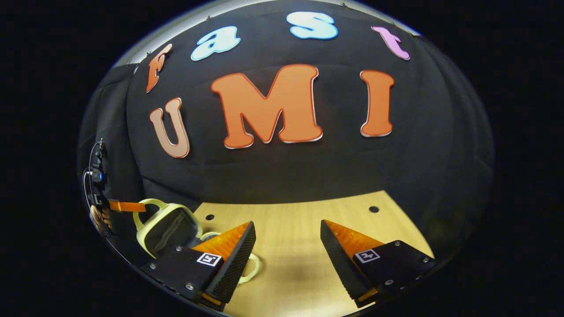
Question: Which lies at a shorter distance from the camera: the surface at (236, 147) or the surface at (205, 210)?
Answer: the surface at (236, 147)

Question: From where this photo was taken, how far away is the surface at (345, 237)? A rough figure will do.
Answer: 10cm

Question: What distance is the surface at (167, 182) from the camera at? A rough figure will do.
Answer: 64cm

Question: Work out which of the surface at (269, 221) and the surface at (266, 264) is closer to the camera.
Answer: the surface at (266, 264)

